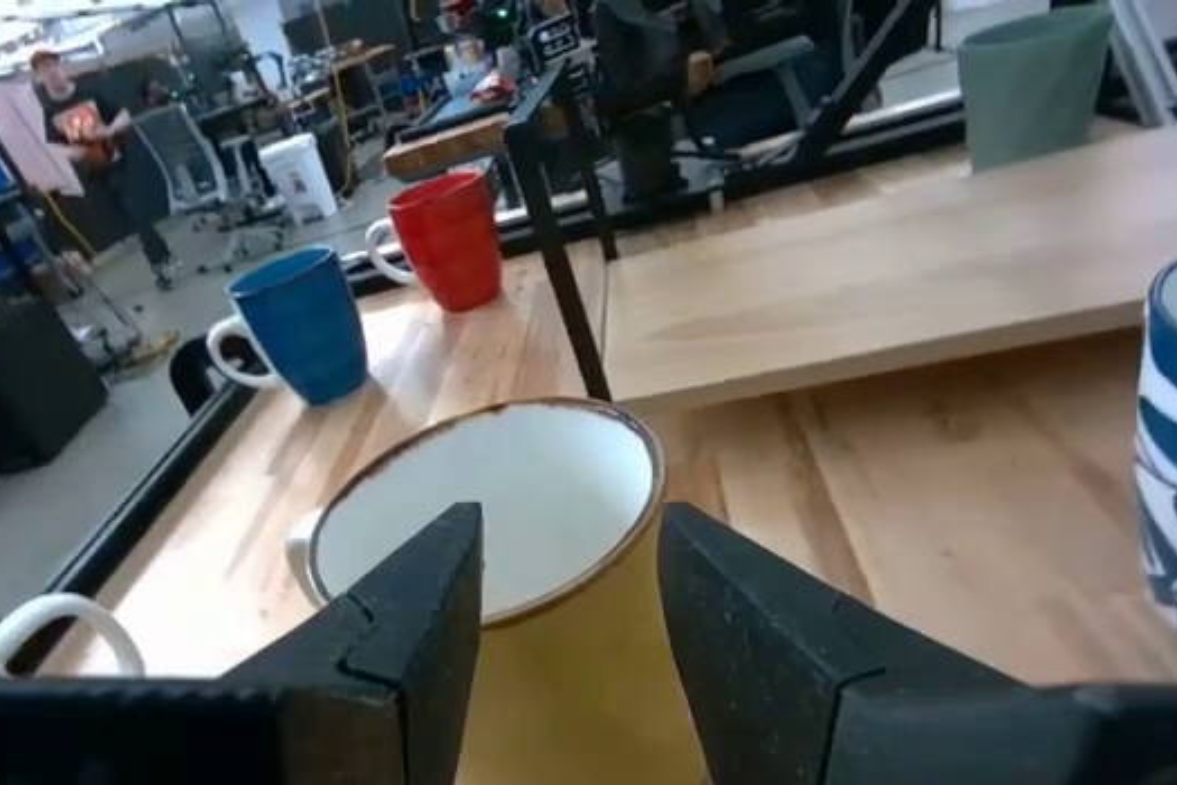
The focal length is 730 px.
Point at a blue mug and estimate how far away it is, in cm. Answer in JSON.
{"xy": [297, 312], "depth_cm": 52.2}
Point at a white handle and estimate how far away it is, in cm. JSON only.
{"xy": [52, 606], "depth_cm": 28.0}
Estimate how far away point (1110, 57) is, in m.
0.569
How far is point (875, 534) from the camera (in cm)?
29.1
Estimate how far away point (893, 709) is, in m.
0.053
